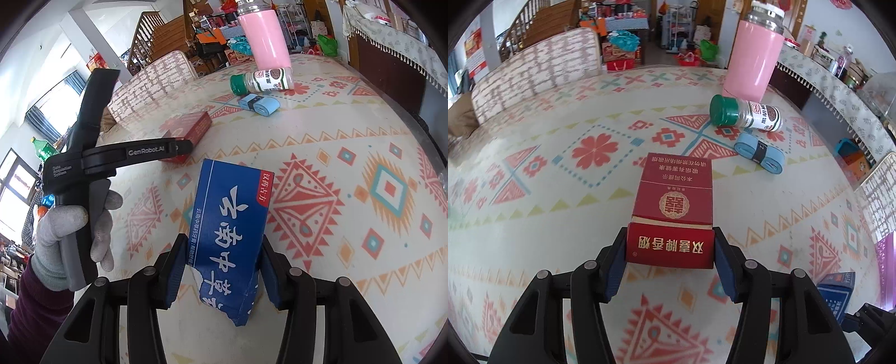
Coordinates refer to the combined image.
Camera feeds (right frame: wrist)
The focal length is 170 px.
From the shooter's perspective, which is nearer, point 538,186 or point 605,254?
point 605,254

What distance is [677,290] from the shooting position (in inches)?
4.37

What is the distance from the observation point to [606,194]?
14.9 cm

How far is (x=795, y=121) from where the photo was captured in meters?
0.253

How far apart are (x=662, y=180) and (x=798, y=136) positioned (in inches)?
10.16

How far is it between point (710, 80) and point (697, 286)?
0.347 meters

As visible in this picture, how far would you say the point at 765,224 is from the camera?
5.62 inches

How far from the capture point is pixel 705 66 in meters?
2.015

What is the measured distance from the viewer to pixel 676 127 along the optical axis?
7.94 inches

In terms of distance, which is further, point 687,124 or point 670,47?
point 670,47

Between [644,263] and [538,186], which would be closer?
[644,263]

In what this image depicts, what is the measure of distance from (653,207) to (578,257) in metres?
0.077

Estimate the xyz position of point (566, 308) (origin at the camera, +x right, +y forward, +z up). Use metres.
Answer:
(-0.083, 0.092, -0.097)

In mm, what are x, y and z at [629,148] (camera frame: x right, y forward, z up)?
(-45, 179, 41)

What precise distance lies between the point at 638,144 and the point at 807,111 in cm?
177.1

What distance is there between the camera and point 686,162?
13.9 centimetres

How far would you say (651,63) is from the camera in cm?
221.1
